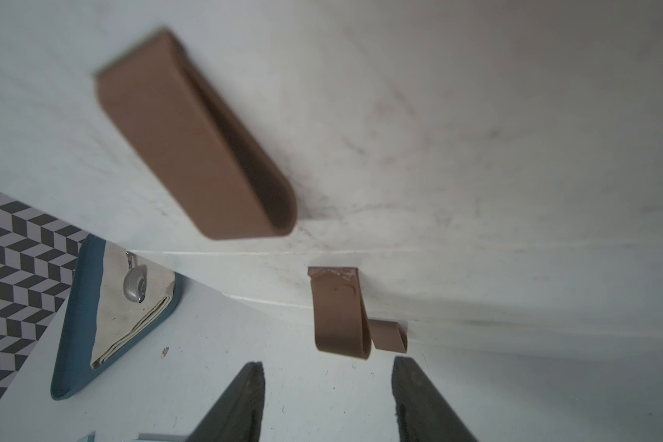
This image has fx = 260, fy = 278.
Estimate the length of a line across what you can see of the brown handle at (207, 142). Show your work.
Physical size ~ 2.1 cm
Opposite edges: (159, 180), (238, 118)
Apparent size = sqrt((238 - 159)**2 + (180 - 118)**2) = 100 px
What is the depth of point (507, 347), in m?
0.152
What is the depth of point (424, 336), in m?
0.166
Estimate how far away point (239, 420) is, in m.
0.069
